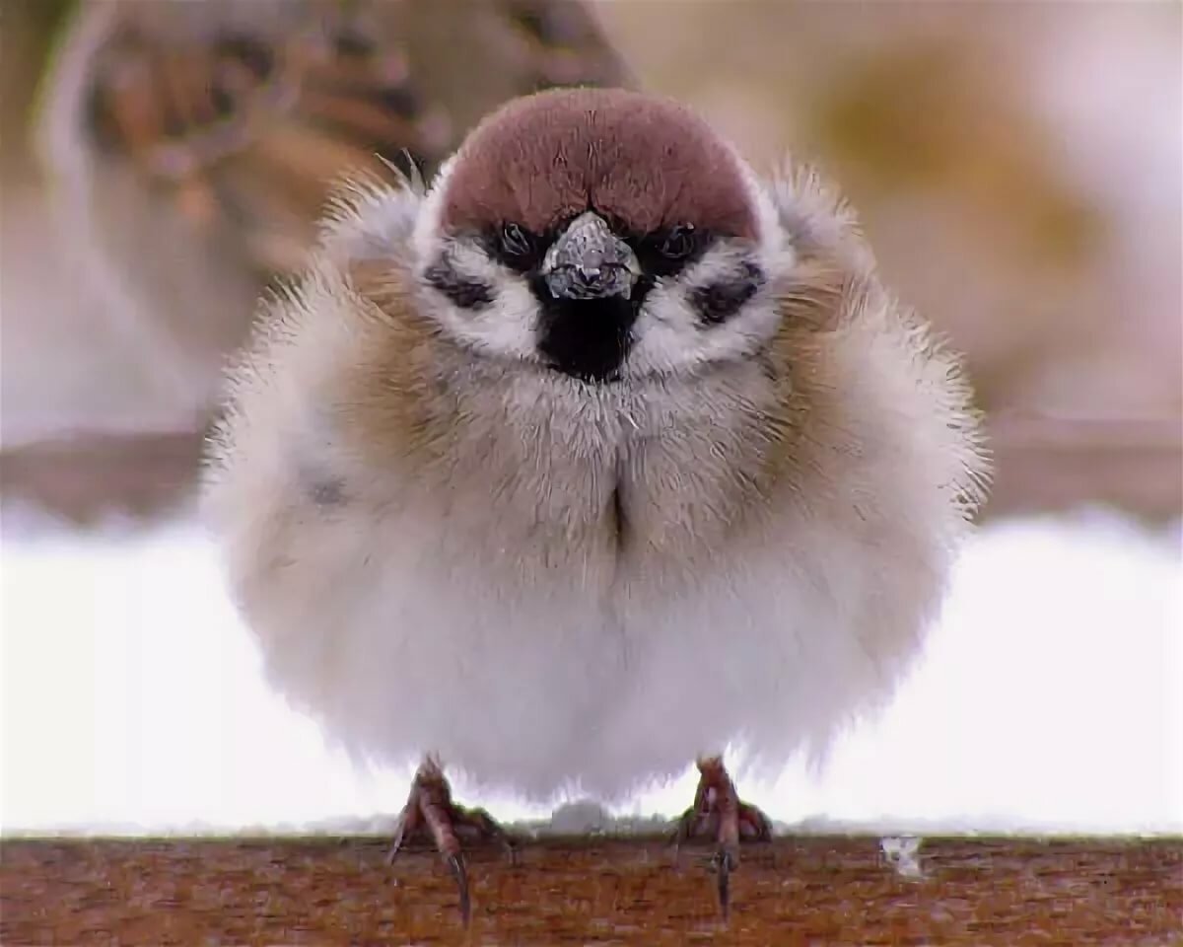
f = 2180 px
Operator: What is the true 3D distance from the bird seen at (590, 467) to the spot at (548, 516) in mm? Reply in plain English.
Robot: About 6 millimetres apart.
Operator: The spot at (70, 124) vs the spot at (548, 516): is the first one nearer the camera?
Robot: No
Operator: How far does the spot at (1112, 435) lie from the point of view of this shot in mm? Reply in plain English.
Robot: That's 245 millimetres.
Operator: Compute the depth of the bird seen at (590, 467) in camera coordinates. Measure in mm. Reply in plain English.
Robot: Depth: 191 millimetres.
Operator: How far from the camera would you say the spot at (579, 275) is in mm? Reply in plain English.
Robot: Close to 179 millimetres.
